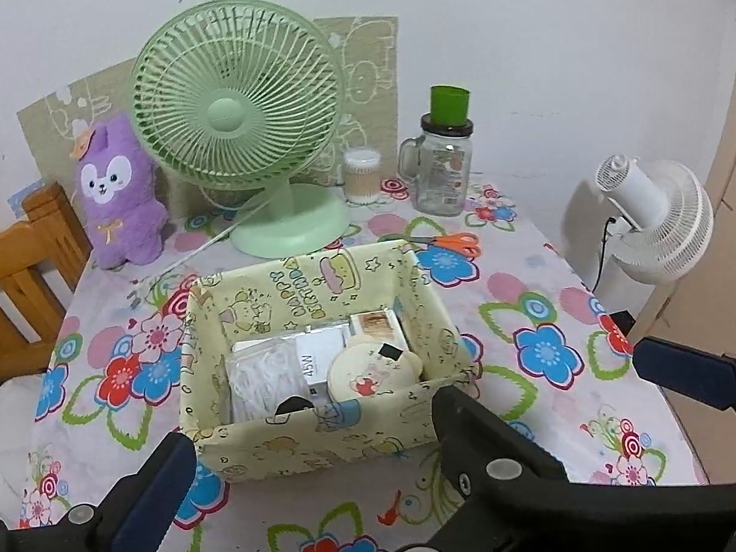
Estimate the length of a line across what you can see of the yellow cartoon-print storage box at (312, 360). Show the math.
Actual span ≈ 19.5 cm
Edges: (182, 387), (457, 332)
Span in the image = sqrt((457 - 182)^2 + (387 - 332)^2) = 280 px
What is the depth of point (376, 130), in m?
0.540
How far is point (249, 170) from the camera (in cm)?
35.1
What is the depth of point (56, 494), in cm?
27.5
